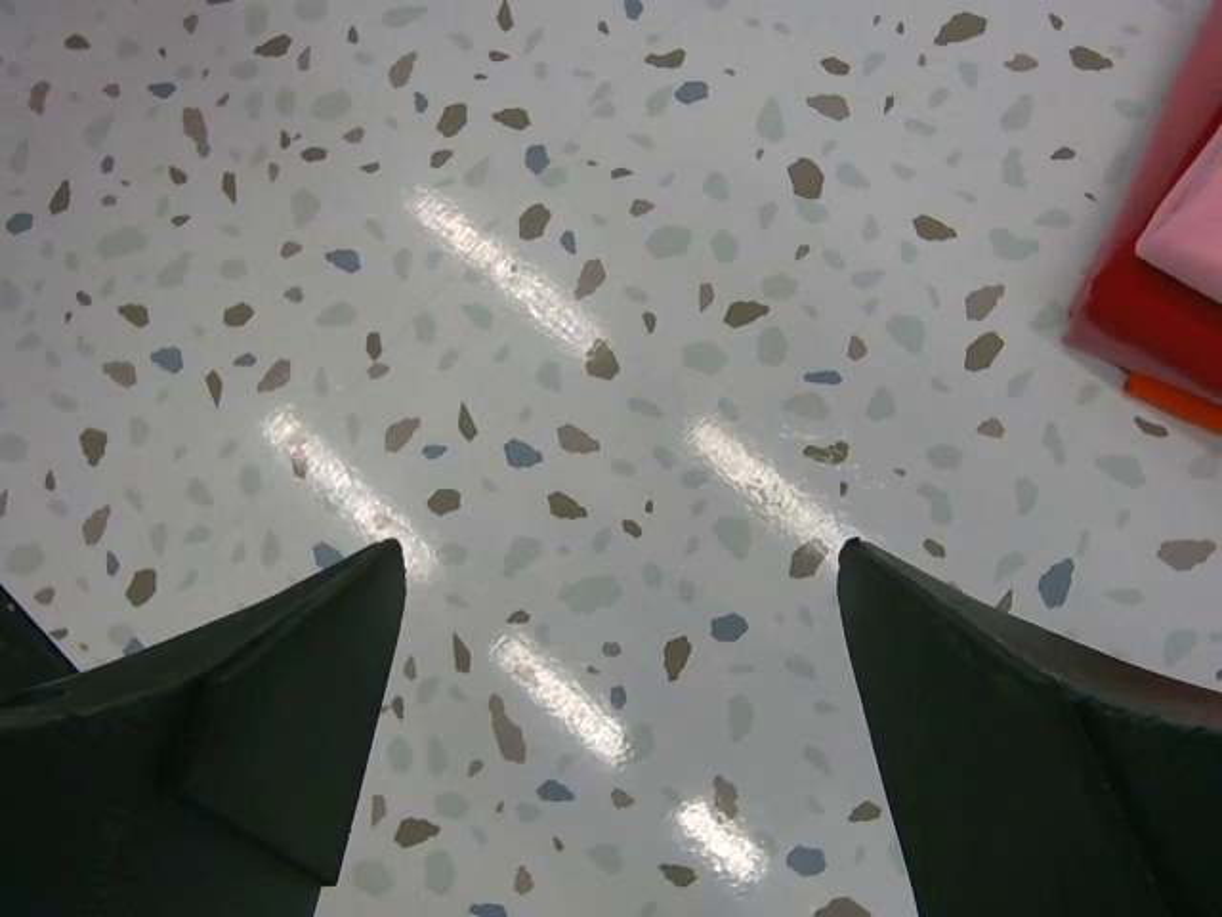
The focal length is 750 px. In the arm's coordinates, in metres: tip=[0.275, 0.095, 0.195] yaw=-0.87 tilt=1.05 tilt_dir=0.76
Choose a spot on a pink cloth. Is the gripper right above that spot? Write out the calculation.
Pink cloth: pixel (1180, 239)
Where the gripper would land: (670, 582)
Error right in the picture ≈ 0.181 m
Error up in the picture ≈ 0.113 m
Picture right, in the arm's axes = (cos(yaw), sin(yaw)) = (cos(-0.87), sin(-0.87)) = (0.645, -0.764)
Picture up, in the arm's axes = (-sin(yaw), cos(yaw)) = (0.764, 0.645)
Move = error right × picture right + error up × picture up = 0.181 × (0.645, -0.764) + 0.113 × (0.764, 0.645) = (0.203, -0.065) m
Target = tip + move = (0.275, 0.095) + (0.203, -0.065) = (0.478, 0.030) m
Distance to move = √(0.203² + (-0.065)²) = 0.213 m
Lined up (within 0.02 m)? 0.213 ≥ 0.02, so no
